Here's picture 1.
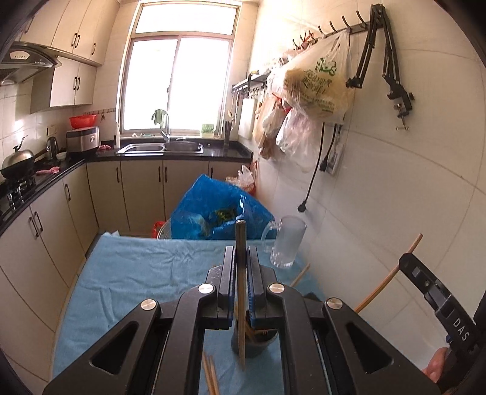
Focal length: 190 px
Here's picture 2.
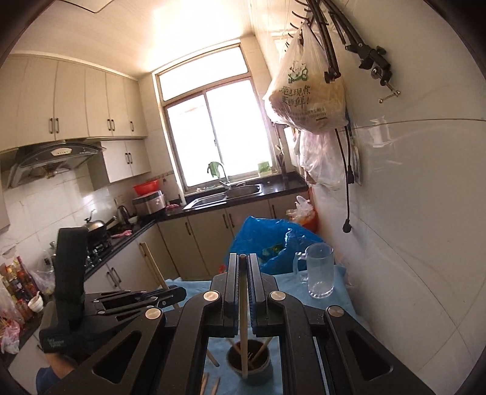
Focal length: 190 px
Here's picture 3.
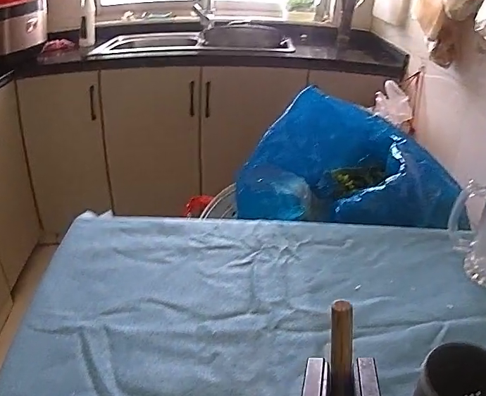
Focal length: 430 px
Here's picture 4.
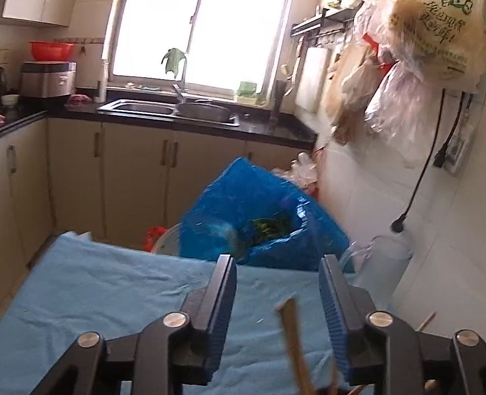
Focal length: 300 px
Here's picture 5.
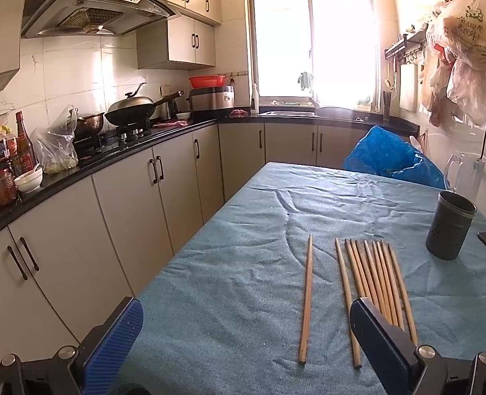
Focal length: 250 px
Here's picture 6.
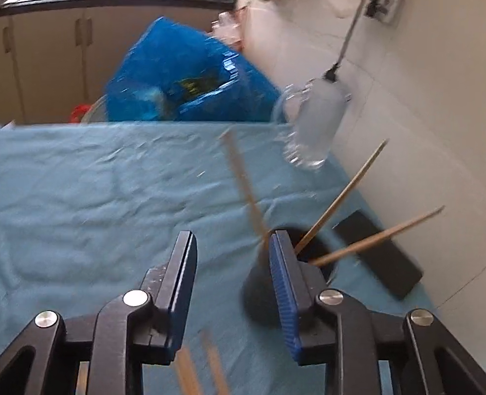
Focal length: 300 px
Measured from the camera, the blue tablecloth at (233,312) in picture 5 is 0.260 m away.
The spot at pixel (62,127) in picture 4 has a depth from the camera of 1.315 m.
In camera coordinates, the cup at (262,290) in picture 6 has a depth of 0.289 m.
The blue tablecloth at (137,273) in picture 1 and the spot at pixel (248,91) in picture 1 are 1.607 m apart.
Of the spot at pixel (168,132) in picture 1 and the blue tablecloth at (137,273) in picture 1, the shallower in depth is the blue tablecloth at (137,273) in picture 1.
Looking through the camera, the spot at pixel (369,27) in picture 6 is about 0.570 m away.
